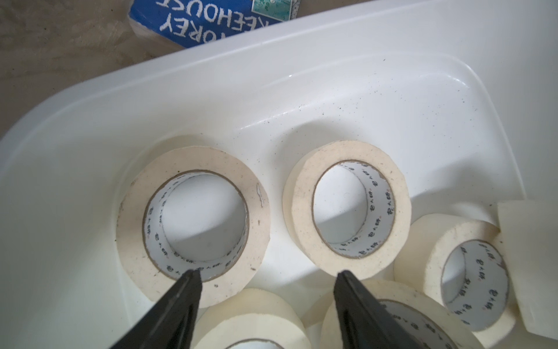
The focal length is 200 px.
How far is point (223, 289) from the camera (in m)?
0.149
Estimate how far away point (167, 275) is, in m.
0.145
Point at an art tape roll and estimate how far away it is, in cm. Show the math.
Location: (154, 264)
Edge pixels: (118, 215), (269, 235)
Size in the image = √((269 - 118)² + (235 - 215)²) = 152 px
True size ≈ 11.1 cm
Distance = focal length · true size / size in the image = 200 · 11.1 / 152 = 14.6 cm
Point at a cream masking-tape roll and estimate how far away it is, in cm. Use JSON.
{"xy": [254, 316], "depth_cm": 15.0}
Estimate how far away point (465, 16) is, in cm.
14.3
